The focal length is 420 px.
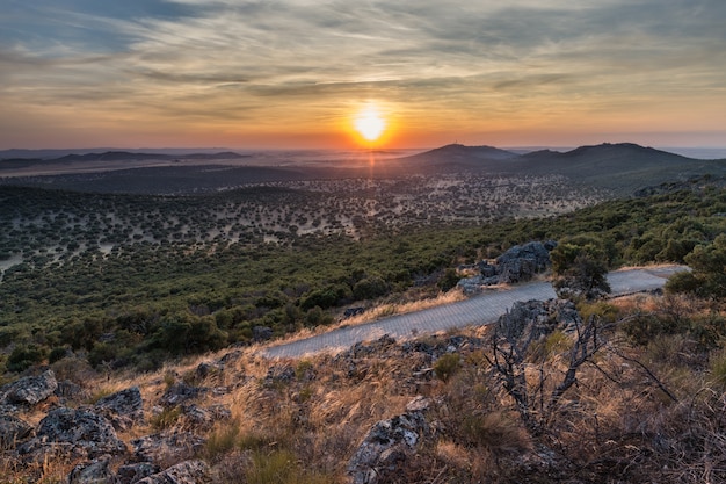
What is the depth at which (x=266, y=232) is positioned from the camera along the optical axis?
180ft

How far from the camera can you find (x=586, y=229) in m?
30.3

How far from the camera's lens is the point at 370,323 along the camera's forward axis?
1445 centimetres

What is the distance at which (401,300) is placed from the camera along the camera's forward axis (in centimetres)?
1905

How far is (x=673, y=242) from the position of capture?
57.9 feet

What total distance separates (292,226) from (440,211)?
85.6 feet

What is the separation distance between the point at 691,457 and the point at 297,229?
55253 millimetres

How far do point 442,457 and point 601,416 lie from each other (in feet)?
4.94

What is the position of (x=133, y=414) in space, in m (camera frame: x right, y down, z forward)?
(-3.29, 2.48, 6.00)

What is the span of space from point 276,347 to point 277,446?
9.61 m

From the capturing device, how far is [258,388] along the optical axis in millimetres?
7125

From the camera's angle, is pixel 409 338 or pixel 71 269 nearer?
pixel 409 338

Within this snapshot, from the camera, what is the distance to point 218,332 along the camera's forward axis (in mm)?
16609

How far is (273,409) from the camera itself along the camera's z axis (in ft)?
18.9

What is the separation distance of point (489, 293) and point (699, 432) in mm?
12849

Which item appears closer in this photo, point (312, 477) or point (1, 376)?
point (312, 477)

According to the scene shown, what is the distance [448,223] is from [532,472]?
5503cm

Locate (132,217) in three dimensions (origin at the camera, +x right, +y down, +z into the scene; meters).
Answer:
(-33.21, -3.51, 60.34)

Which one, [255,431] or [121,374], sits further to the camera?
[121,374]

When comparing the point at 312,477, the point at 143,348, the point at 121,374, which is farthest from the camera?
the point at 143,348

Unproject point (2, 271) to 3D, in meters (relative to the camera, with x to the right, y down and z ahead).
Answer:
(-32.64, 2.63, 37.91)

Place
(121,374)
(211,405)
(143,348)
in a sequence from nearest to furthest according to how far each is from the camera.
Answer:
(211,405) → (121,374) → (143,348)

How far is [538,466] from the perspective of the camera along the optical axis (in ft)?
10.8
